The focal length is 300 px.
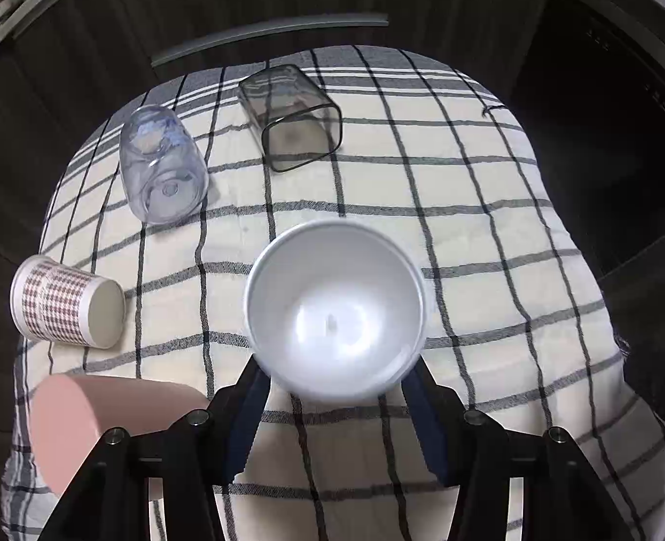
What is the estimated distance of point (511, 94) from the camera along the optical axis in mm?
675

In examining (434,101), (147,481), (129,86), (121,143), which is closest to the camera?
(147,481)

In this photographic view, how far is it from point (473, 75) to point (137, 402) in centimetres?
98.1

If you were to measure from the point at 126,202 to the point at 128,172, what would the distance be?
8.2 centimetres

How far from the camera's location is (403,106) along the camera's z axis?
0.274m

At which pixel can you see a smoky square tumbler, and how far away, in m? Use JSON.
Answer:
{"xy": [290, 118], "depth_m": 0.197}

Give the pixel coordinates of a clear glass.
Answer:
(161, 164)

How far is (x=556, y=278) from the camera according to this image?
194 mm

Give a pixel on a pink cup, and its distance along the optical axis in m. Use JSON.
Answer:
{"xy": [96, 427], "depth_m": 0.069}

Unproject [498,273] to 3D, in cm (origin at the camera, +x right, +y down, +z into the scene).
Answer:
(12.3, 0.1, 19.8)

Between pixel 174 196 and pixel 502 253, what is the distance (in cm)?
25.4

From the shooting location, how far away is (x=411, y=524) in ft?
0.434

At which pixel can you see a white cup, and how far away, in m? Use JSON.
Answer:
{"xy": [334, 310], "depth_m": 0.097}

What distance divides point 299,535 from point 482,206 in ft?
0.911

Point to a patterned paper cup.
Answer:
(66, 303)

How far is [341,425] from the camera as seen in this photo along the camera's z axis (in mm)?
162

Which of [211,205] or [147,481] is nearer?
[147,481]

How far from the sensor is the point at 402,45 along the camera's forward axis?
0.592 m

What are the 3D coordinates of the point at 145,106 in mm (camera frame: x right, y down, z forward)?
(-174, -155, 208)

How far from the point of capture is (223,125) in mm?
272

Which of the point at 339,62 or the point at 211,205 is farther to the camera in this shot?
the point at 339,62

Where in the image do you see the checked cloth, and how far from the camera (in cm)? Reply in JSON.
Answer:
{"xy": [485, 296], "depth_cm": 19.2}

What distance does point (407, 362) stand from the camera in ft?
0.315
